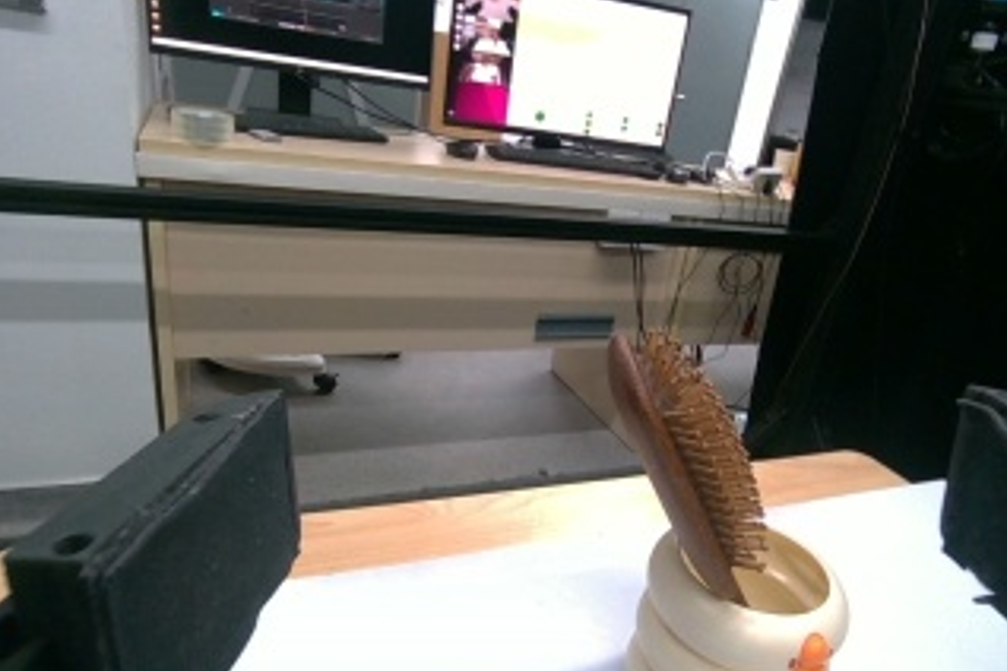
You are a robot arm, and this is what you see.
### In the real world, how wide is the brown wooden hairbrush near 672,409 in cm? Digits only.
4.0

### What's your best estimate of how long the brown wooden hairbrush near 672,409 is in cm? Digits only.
10.9

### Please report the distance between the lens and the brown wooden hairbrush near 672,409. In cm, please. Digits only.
28.5

